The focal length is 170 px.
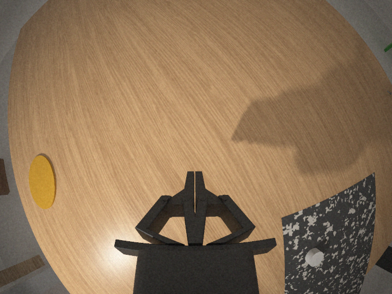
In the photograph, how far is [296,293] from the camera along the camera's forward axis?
0.512ft

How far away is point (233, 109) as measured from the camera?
7.65 inches

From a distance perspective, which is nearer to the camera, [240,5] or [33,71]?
[240,5]

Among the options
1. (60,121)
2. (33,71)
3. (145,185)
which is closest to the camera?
(145,185)

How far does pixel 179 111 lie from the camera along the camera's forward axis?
0.199 m

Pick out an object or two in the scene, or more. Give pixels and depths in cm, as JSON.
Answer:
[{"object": "cap", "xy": [314, 257], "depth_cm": 15.1}, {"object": "coaster", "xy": [42, 181], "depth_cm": 20.0}]

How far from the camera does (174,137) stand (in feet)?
0.641

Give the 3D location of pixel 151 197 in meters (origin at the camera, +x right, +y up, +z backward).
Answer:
(-0.053, -0.061, -0.189)

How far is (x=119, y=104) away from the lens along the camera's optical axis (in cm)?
20.6

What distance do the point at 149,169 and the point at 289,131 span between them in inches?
7.04

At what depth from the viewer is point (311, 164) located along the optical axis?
0.180 metres

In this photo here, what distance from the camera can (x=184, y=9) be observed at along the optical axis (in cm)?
22.0

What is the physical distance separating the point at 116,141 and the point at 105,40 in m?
0.192

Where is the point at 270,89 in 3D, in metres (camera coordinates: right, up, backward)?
(0.097, 0.075, -0.194)

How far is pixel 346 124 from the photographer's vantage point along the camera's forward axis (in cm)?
18.1

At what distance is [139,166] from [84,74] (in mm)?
190

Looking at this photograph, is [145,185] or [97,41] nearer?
[145,185]

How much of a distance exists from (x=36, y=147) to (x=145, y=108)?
24.2cm
